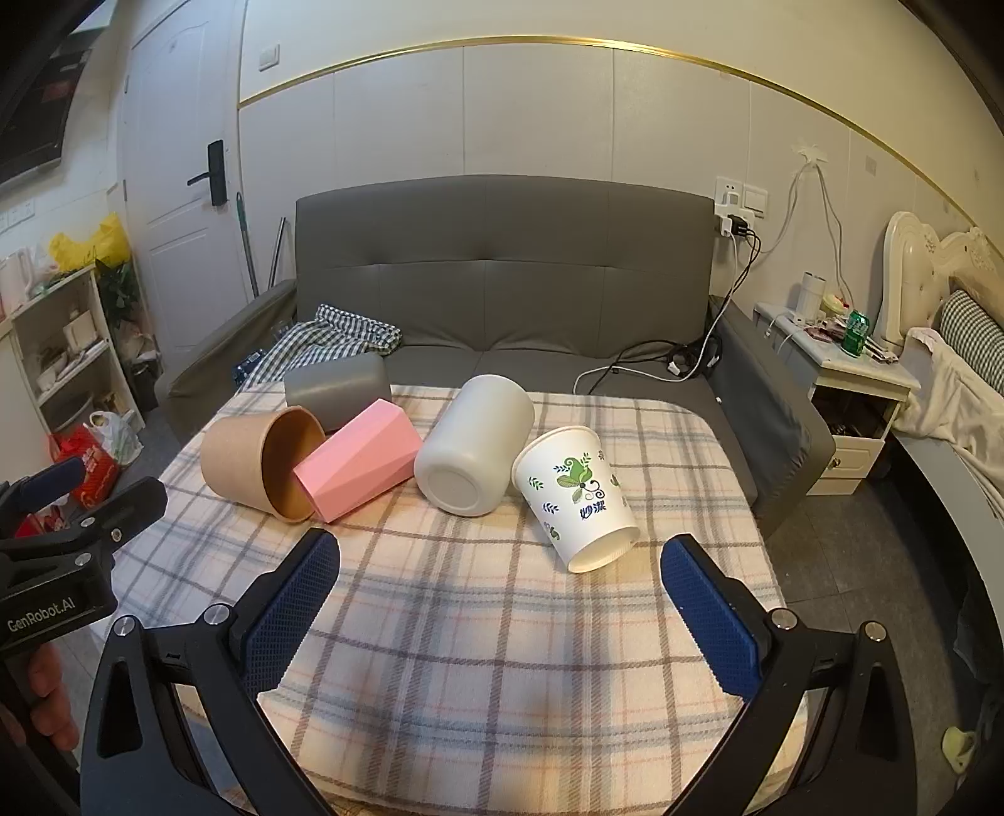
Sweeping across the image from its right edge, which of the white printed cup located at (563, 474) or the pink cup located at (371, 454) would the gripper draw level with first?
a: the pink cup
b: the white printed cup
b
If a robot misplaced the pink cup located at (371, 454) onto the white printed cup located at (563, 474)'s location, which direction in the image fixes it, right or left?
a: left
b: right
a
